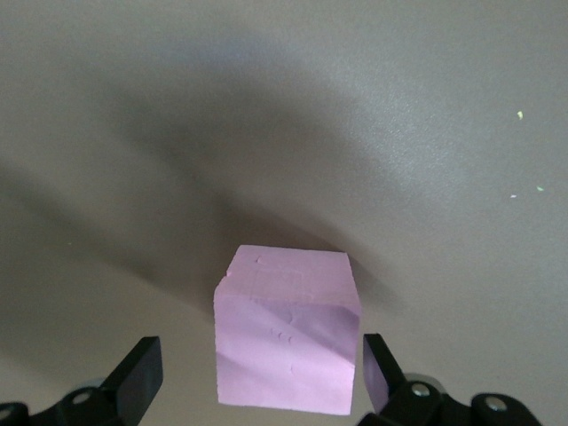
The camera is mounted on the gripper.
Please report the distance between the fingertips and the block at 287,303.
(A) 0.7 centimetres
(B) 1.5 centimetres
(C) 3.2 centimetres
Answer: (C) 3.2 centimetres
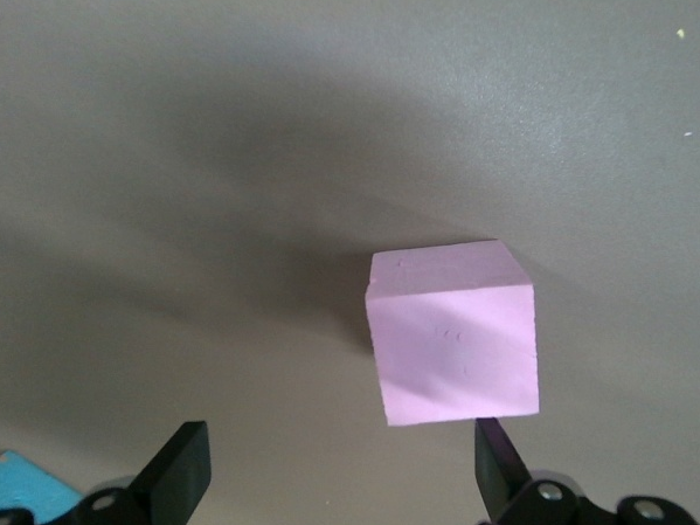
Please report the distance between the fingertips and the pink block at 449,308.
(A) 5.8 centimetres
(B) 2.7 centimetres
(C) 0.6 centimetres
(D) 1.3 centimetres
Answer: (A) 5.8 centimetres
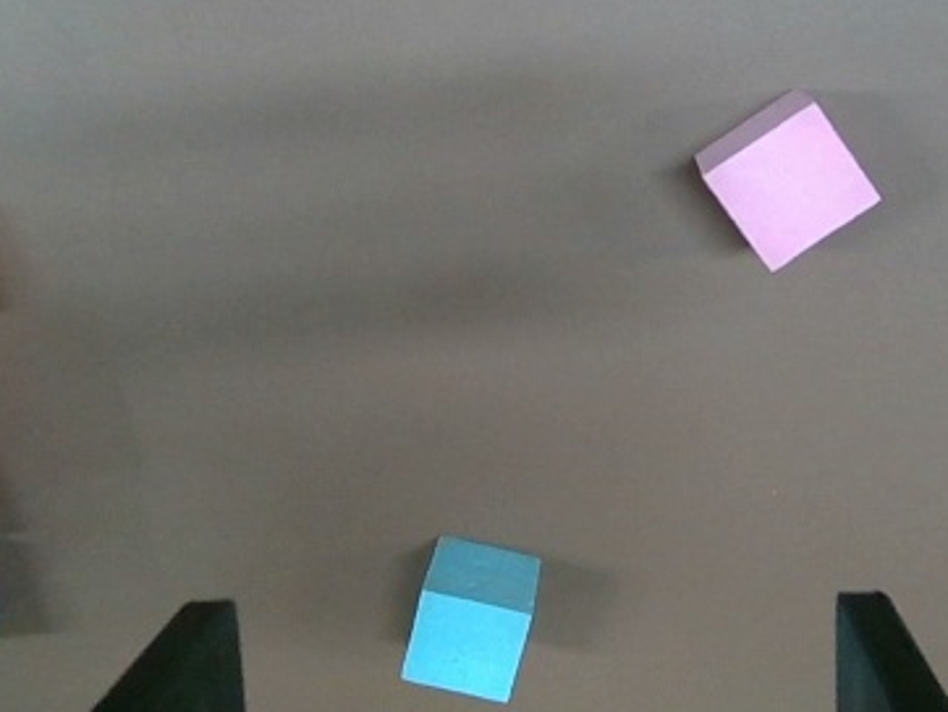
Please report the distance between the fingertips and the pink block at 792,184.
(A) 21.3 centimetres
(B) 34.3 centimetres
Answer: (B) 34.3 centimetres
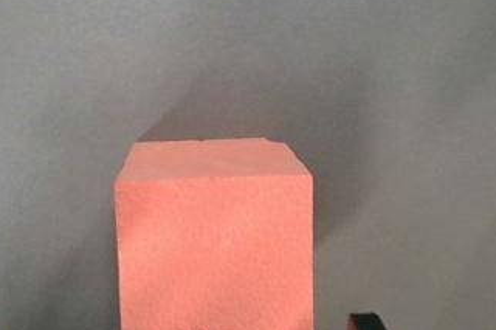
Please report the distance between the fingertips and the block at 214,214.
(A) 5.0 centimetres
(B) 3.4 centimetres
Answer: (B) 3.4 centimetres
